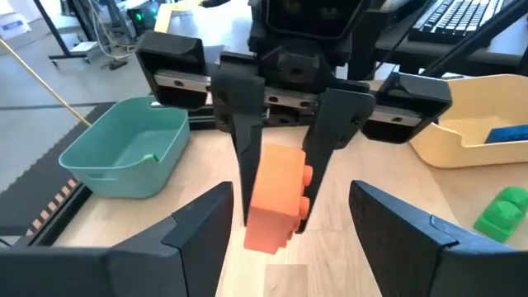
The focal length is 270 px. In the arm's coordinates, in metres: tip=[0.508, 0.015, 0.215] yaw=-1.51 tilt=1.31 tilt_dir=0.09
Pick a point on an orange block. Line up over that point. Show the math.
Orange block: at (279, 205)
Going straight down, the gripper lands at: (290, 197)
Gap right in the picture ≈ -0.005 m
Gap up in the picture ≈ -0.006 m
Picture right, in the arm's axes = (cos(yaw), sin(yaw)) = (cos(-1.51), sin(-1.51)) = (0.061, -0.998)
Picture up, in the arm's axes = (-sin(yaw), cos(yaw)) = (0.998, 0.061)
Move = gap right × picture right + gap up × picture up = -0.005 × (0.061, -0.998) + (-0.006) × (0.998, 0.061) = (-0.006, 0.005) m
New position = tip + move = (0.508, 0.015) + (-0.006, 0.005) = (0.502, 0.020) m
Distance to move = √((-0.006)² + 0.005²) = 0.008 m
Lined up already (within 0.02 m)? 0.008 < 0.02, so yes
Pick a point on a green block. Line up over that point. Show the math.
Green block: at (497, 223)
Going straight down, the gripper lands at: (290, 197)
Gap right in the picture ≈ 0.228 m
Gap up in the picture ≈ 0.118 m (measured in the arm's xy plane; from this camera angle, the point appears below the landing spot)
Picture right, in the arm's axes = (cos(yaw), sin(yaw)) = (cos(-1.51), sin(-1.51)) = (0.061, -0.998)
Picture up, in the arm's axes = (-sin(yaw), cos(yaw)) = (0.998, 0.061)
Move = gap right × picture right + gap up × picture up = 0.228 × (0.061, -0.998) + 0.118 × (0.998, 0.061) = (0.132, -0.220) m
New position = tip + move = (0.508, 0.015) + (0.132, -0.220) = (0.640, -0.205) m
Distance to move = √(0.132² + (-0.220)²) = 0.257 m
Lined up already (within 0.02 m)? 0.257 ≥ 0.02, so no
